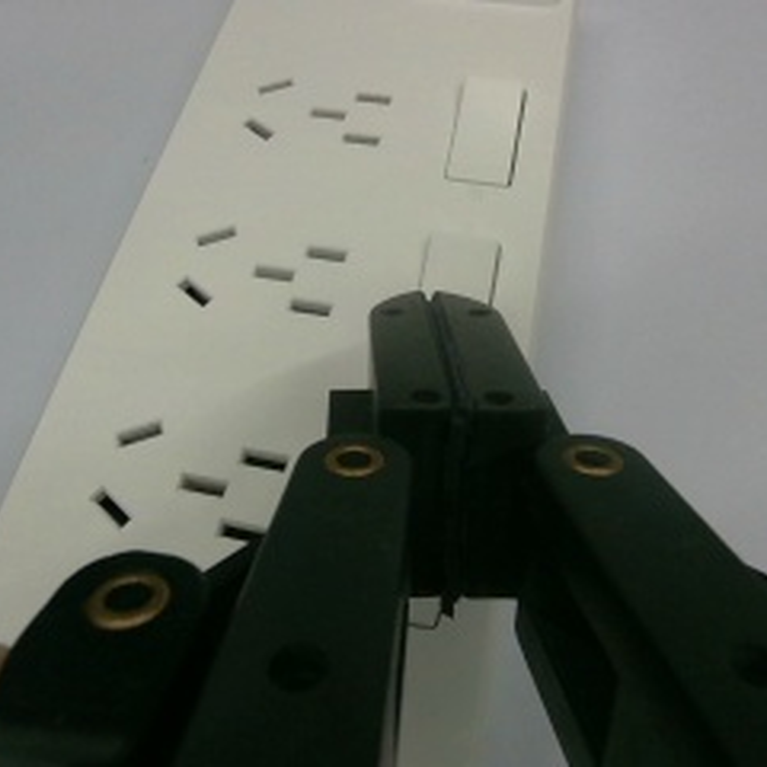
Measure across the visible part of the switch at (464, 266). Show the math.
Real size ≈ 1.5 cm
Endpoints: (423, 260), (495, 272)
Size in pixels = √((495 − 423)² + (272 − 260)²) = 73 px
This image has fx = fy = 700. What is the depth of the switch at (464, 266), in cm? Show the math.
Depth = focal length × real size / size in pixels = 700 × 1.5 / 73 = 14.4 cm
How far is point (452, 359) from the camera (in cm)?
9.7
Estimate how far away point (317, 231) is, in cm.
14.4
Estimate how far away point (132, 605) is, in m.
0.062
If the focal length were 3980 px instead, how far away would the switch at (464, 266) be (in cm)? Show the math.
Depth = focal length × real size / size in pixels = 3980 × 1.5 / 73 = 81.8 cm
